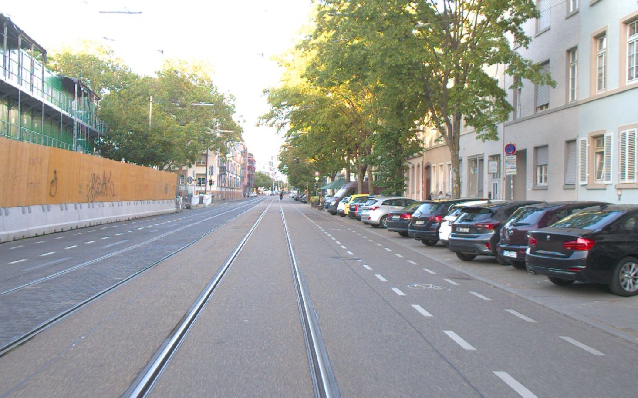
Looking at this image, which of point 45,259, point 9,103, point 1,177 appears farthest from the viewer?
point 9,103

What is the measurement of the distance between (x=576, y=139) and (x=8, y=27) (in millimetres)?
24645

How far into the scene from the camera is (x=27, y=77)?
3902 centimetres

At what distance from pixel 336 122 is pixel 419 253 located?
88.2 feet

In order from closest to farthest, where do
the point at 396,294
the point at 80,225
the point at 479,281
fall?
the point at 396,294 < the point at 479,281 < the point at 80,225

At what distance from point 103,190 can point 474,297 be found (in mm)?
25186

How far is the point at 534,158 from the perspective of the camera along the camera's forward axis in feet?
99.4

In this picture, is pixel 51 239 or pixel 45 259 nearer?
pixel 45 259

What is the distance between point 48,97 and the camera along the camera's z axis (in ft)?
130

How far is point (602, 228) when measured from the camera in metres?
12.1

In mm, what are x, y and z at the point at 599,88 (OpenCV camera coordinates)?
(9733, -3689, 24766)

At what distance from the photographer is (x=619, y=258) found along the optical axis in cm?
1182

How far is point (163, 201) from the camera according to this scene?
50.9 metres

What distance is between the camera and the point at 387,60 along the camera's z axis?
22284 mm

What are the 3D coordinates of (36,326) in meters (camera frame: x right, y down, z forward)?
(-3.30, 1.43, 8.13)

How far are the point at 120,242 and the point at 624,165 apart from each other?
16.1 m

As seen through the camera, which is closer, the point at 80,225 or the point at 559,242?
the point at 559,242

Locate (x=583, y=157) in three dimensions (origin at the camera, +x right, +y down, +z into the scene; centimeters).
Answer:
(937, -142, 2526)

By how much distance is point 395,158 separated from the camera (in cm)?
3769

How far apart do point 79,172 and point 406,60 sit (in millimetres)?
14604

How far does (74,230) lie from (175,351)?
74.7ft

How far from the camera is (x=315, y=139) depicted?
194 feet

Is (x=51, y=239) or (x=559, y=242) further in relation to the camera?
(x=51, y=239)
